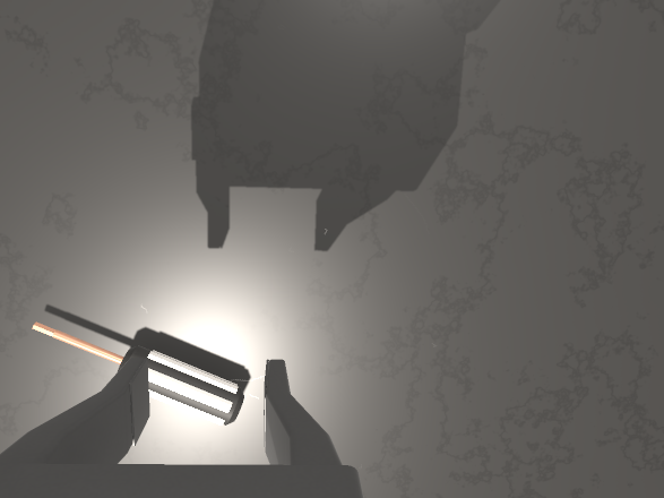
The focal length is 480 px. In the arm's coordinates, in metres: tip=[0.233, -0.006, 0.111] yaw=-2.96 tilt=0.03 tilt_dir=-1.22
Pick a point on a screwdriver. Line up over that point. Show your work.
Screwdriver: pixel (173, 380)
Where the gripper would land: (234, 312)
Error right in the image ≈ -0.025 m
Error up in the image ≈ -0.027 m
Image right, in the arm's axes = (cos(yaw), sin(yaw)) = (cos(-2.96), sin(-2.96)) = (-0.984, -0.181)
Image up, in the arm's axes = (-sin(yaw), cos(yaw)) = (0.181, -0.984)
Move = error right × image right + error up × image up = -0.025 × (-0.984, -0.181) + (-0.027) × (0.181, -0.984) = (0.020, 0.031) m
New position = tip + move = (0.233, -0.006) + (0.020, 0.031) = (0.253, 0.025) m
Distance to move = √(0.020² + 0.031²) = 0.037 m
Already lined up (within 0.02 m)? 0.037 ≥ 0.02, so no
